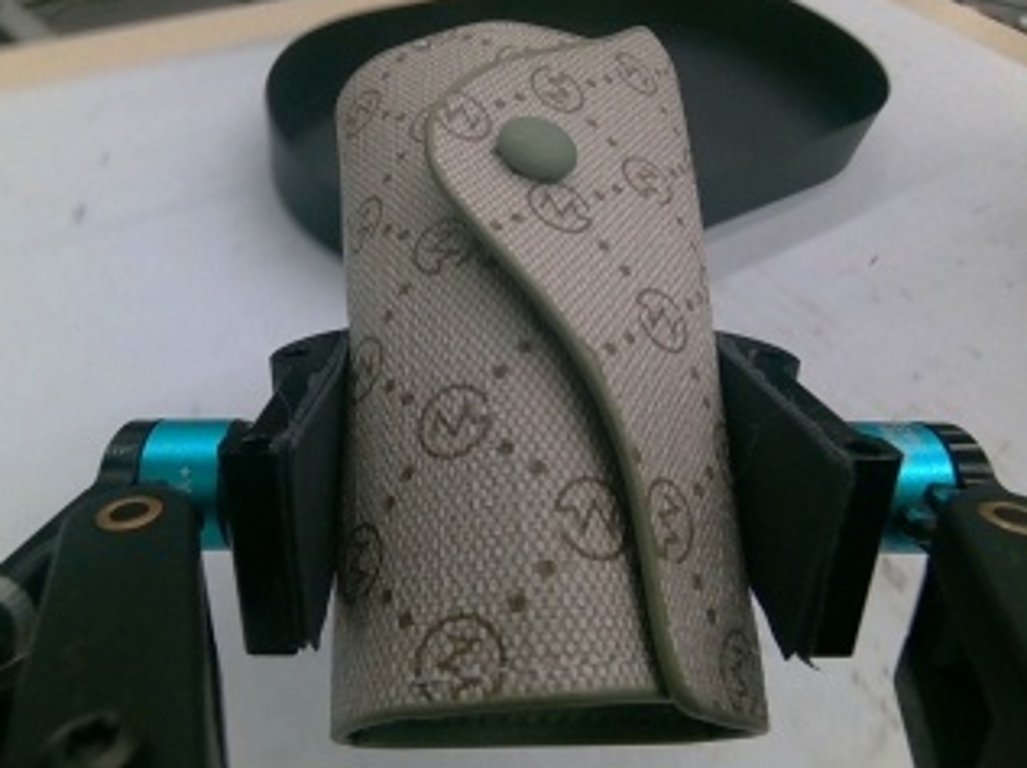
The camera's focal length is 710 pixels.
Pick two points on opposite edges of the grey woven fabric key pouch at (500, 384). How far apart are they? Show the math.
Actual size: about 4.9 cm
Edges: (351, 384), (717, 384)
Size in the image = 717 - 351 = 366 px
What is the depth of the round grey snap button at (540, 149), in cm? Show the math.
Actual size: about 1.1 cm
Edges: (497, 149), (575, 149)
Size in the image = 575 - 497 = 78 px
Depth = focal length * actual size / size in the image = 710 * 1.1 / 78 = 10.0 cm
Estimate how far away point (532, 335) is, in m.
0.086
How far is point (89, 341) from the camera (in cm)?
20.9
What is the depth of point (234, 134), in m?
0.284
